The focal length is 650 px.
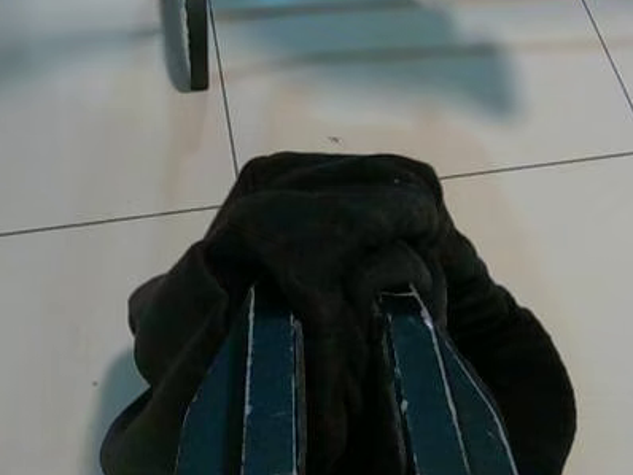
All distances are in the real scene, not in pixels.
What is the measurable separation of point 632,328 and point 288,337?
0.867 m

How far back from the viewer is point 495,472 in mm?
71

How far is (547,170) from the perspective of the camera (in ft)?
2.970

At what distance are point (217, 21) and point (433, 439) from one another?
36.62 inches

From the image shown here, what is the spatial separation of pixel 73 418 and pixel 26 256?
206mm

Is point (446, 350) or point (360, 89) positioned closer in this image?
point (446, 350)

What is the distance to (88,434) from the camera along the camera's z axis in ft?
2.357

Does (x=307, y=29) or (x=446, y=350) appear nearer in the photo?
(x=446, y=350)

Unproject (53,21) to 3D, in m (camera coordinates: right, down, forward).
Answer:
(-0.380, -0.312, 0.891)

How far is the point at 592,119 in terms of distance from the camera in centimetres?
94.0

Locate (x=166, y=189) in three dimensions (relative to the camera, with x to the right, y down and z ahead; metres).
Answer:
(-0.196, -0.063, 0.826)

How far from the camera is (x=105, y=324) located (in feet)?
2.496

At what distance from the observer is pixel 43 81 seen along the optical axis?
33.74 inches

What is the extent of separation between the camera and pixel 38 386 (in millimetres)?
729

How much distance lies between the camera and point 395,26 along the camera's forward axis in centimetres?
95.4

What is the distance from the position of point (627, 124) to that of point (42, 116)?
0.827 metres

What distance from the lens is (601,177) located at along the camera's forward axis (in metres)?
0.912

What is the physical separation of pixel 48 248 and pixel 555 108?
0.724 metres

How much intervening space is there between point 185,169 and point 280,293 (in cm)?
77.3

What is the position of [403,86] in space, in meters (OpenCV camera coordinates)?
(0.123, -0.218, 0.919)

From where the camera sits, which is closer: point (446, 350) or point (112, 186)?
point (446, 350)
